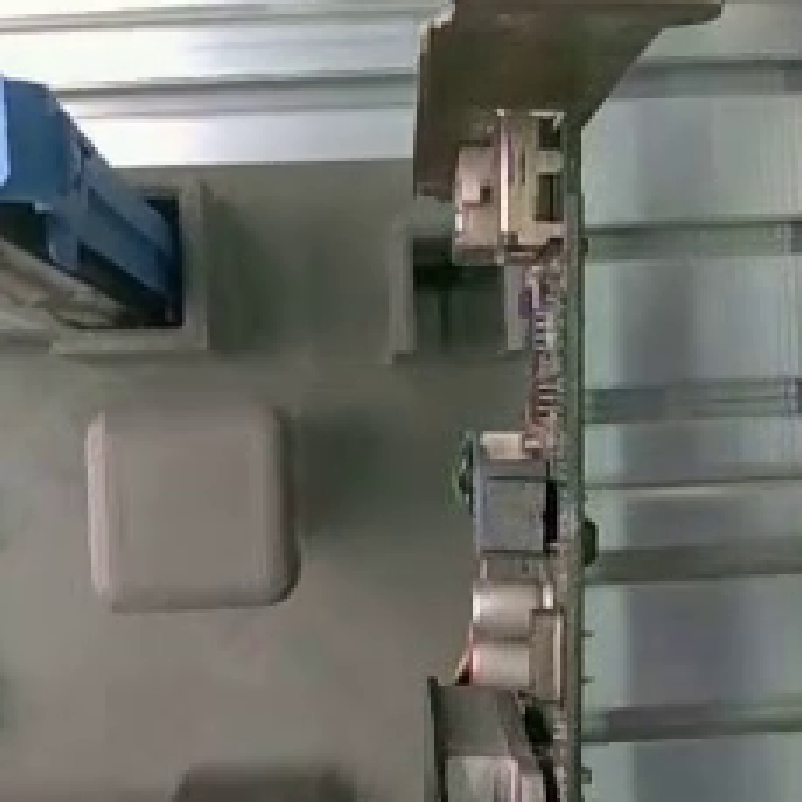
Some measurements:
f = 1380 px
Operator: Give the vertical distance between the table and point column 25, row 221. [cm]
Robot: 14.6cm.
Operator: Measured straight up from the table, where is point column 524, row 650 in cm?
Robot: 19.0cm.
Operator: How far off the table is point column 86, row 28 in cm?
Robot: 0.0cm.
